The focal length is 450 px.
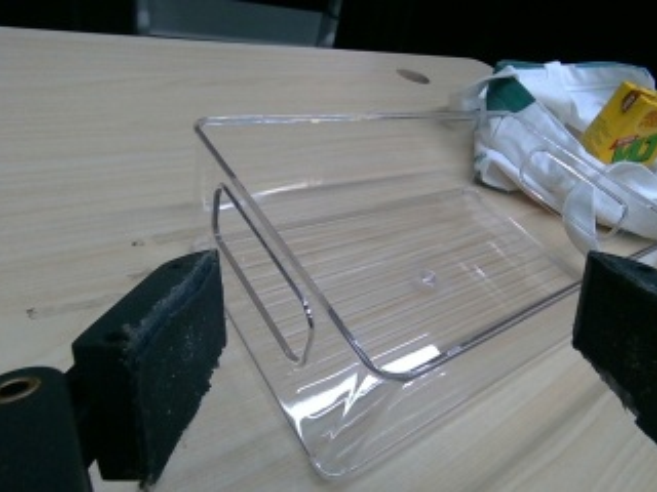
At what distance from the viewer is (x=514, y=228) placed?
1.207 feet

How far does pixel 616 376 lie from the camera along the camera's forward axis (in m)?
0.079

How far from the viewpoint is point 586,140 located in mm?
433

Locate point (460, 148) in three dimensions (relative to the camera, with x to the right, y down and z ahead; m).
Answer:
(0.139, -0.102, 0.458)

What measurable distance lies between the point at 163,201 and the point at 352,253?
12.5 centimetres

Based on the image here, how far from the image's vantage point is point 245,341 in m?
0.226

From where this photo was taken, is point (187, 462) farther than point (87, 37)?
No

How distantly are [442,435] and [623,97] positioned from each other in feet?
1.236

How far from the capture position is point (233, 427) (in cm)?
19.3

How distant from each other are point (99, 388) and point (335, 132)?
0.832 ft

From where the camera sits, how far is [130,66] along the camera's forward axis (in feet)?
1.386

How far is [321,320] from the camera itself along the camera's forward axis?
0.513 ft

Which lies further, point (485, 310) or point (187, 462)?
point (485, 310)

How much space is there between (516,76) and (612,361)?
0.404 metres

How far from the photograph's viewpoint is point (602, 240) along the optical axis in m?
0.380

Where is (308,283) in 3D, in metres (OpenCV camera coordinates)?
(-0.006, 0.013, 0.153)

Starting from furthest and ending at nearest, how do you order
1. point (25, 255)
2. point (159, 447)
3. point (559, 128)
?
point (559, 128) > point (25, 255) > point (159, 447)

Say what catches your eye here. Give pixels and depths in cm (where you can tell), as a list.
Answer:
- crumpled white cloth bag (543, 132): 38.5 cm
- yellow juice carton (637, 124): 39.7 cm
- clear plastic tray (409, 277)
